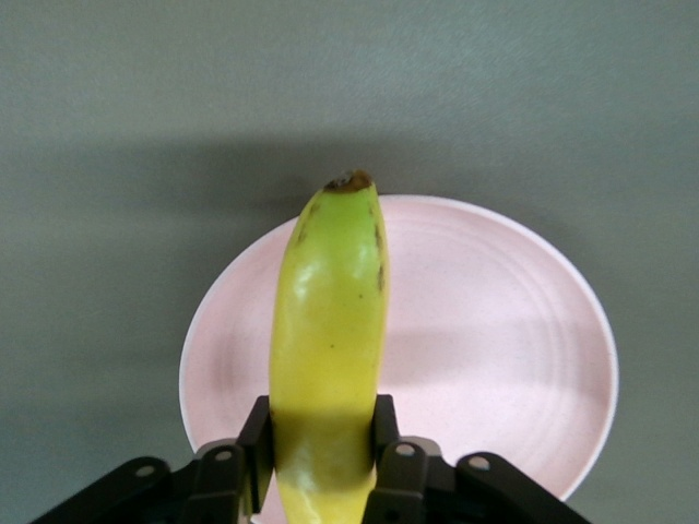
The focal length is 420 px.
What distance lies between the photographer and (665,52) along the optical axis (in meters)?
0.165

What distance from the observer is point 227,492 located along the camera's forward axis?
3.66 inches

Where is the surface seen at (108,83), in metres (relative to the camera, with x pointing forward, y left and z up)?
(0.173, 0.101, 0.075)

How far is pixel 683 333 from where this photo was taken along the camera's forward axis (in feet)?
0.662

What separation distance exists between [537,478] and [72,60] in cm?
28.3

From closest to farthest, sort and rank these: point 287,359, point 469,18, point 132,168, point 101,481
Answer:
point 101,481 → point 287,359 → point 469,18 → point 132,168

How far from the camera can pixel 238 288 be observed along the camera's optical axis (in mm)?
186

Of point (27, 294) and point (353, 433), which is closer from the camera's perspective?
point (353, 433)

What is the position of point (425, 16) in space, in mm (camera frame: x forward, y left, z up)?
(163, -29, 96)

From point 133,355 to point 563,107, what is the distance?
23.0 centimetres

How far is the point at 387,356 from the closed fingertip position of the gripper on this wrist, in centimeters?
5.0

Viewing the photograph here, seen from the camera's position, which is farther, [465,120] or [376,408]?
[465,120]

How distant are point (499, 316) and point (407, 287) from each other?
4.5cm

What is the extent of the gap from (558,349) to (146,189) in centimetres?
19.9

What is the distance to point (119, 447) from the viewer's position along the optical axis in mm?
231

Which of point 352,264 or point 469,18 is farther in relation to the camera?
point 469,18

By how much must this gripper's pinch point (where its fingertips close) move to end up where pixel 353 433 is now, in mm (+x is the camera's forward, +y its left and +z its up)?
(-30, -11, 6)

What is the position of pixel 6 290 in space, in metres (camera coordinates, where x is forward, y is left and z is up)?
(0.203, 0.168, -0.013)

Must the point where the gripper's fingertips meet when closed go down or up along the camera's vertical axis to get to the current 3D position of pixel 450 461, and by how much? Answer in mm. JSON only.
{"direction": "down", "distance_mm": 43}

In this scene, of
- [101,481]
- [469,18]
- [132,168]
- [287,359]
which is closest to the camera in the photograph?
[101,481]

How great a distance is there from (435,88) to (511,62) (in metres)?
0.032

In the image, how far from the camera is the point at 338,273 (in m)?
0.123

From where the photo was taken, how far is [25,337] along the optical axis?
0.693 feet

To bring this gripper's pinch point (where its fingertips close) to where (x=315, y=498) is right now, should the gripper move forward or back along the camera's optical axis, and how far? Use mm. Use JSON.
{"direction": "back", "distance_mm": 28}

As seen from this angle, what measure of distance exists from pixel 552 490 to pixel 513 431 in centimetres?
3.1

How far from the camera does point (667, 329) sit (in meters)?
0.201

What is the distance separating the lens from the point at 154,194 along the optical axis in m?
0.187
